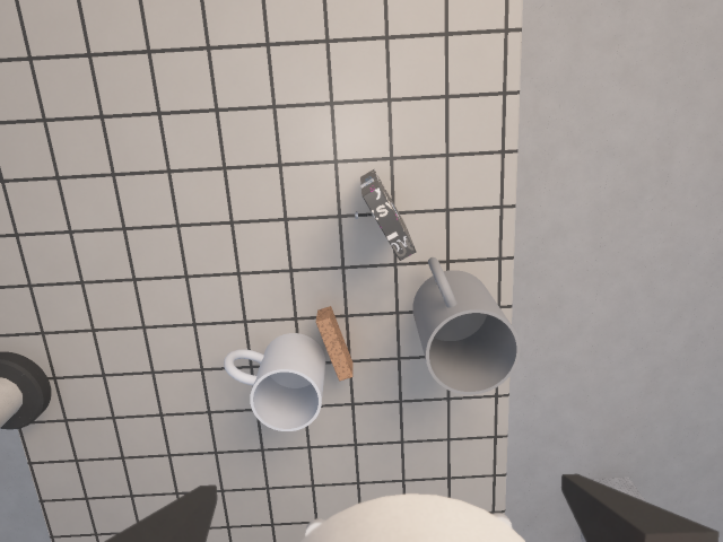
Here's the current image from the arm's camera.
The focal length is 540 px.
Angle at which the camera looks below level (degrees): 72 deg
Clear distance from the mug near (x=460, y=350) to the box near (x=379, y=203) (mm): 30 millimetres
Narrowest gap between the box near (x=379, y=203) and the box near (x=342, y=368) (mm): 106 millimetres
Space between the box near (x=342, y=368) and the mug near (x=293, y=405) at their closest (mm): 11 millimetres
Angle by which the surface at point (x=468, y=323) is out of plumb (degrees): 90 deg
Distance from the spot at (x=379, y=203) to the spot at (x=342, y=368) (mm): 209 millimetres
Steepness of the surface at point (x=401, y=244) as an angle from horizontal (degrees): 0 deg
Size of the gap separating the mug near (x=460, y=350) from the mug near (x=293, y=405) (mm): 109 millimetres
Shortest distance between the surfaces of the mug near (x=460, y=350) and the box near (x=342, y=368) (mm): 82 millimetres
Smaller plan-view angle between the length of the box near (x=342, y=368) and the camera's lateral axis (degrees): 71 deg
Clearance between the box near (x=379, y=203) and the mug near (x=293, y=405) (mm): 151 millimetres
